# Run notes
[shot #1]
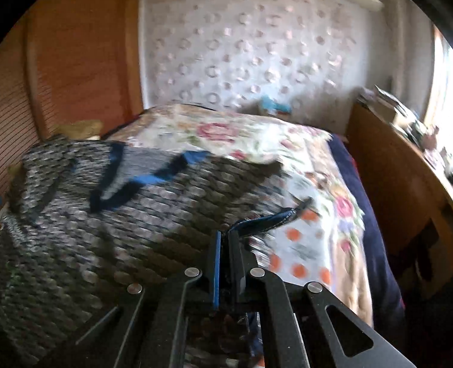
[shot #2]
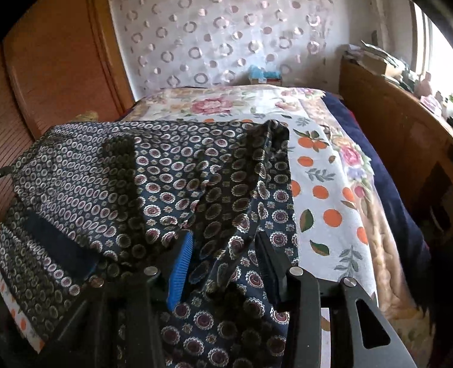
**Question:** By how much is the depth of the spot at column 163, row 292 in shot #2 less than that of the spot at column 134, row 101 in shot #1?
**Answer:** 1126 mm

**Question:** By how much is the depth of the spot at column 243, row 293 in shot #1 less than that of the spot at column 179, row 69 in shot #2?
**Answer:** 1695 mm

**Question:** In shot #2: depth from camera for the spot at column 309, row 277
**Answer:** roughly 68 mm

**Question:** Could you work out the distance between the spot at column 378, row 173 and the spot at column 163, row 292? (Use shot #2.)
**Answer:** roughly 680 mm

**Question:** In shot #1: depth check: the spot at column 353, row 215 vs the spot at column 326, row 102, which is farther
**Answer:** the spot at column 326, row 102

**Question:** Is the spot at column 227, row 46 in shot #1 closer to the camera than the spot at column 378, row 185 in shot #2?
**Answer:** no

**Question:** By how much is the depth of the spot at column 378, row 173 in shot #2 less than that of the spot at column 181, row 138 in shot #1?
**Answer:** 524 mm

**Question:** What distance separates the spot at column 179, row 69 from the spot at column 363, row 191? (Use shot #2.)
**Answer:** roughly 2063 mm

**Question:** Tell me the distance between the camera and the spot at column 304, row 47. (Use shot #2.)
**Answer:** roughly 1442 mm

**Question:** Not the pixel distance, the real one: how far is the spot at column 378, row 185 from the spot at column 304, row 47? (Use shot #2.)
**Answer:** roughly 1770 mm

